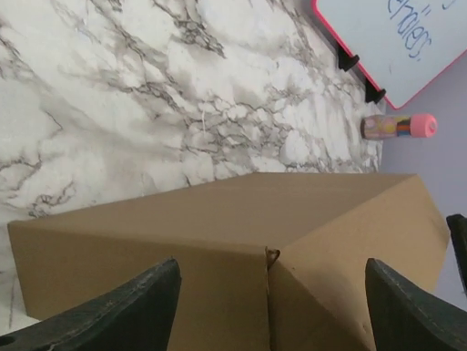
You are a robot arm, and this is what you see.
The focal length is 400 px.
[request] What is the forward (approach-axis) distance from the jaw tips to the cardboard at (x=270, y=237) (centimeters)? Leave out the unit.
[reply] 1.5
